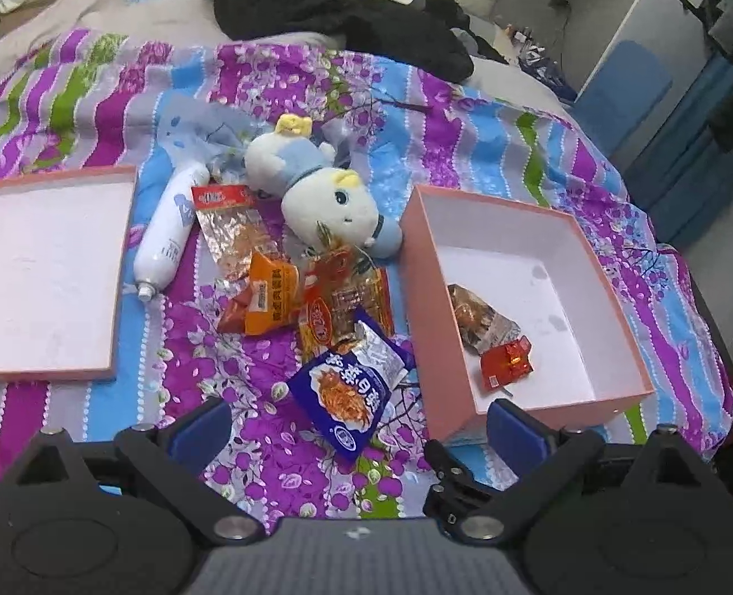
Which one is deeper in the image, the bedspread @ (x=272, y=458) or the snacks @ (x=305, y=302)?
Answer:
the snacks
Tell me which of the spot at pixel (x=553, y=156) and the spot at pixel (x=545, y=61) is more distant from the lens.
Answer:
the spot at pixel (x=545, y=61)
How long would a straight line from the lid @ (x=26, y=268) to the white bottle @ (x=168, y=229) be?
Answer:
23.2 centimetres
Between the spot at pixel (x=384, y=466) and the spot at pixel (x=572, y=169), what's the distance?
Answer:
83.4 centimetres
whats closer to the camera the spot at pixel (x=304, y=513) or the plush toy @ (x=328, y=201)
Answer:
the spot at pixel (x=304, y=513)
